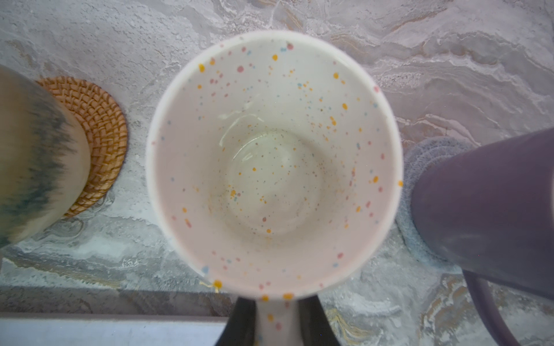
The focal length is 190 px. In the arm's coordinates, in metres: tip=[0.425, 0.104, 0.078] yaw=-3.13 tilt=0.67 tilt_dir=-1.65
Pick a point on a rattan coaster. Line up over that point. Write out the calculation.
Rattan coaster: at (99, 114)
Going straight down, the gripper lands at: (272, 254)
Error right in the image ~ -0.145 m
Error up in the image ~ 0.103 m
Image right, in the arm's axes = (cos(yaw), sin(yaw)) = (cos(-3.13), sin(-3.13)) = (-1.000, -0.012)
Image up, in the arm's axes = (-sin(yaw), cos(yaw)) = (0.012, -1.000)
Move = error right * image right + error up * image up = -0.145 * (-1.000, -0.012) + 0.103 * (0.012, -1.000) = (0.146, -0.101) m
New position = tip + move = (0.425, 0.104) + (0.146, -0.101) = (0.571, 0.003) m
Distance to move = sqrt(0.146**2 + (-0.101)**2) = 0.178 m
Lined up already (within 0.02 m)? 0.178 >= 0.02, so no
